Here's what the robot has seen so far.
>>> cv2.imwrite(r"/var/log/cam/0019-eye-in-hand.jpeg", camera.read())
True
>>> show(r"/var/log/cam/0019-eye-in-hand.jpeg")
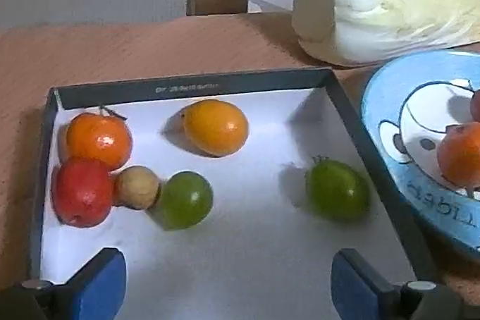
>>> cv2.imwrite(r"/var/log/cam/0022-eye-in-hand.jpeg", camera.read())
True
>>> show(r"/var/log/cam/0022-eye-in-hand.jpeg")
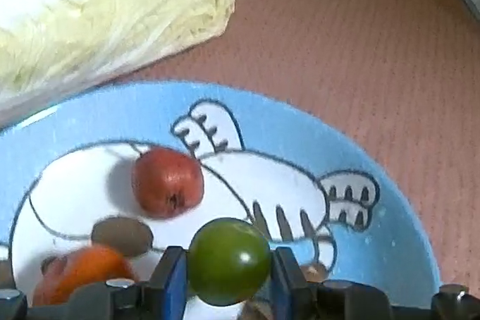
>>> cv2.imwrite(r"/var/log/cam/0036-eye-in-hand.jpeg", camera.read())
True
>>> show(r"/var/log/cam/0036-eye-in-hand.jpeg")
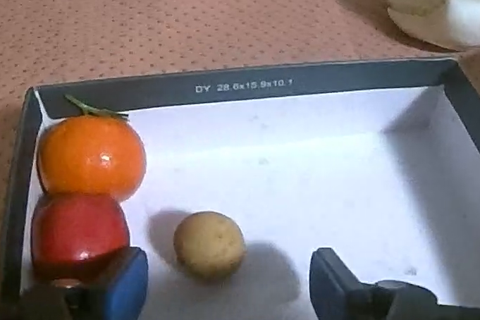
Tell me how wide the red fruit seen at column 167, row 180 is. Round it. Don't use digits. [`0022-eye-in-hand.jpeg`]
Three centimetres
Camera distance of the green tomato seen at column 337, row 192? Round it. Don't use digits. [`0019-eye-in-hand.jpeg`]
Twenty-seven centimetres
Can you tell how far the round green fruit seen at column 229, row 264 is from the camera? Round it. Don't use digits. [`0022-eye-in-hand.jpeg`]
Fourteen centimetres
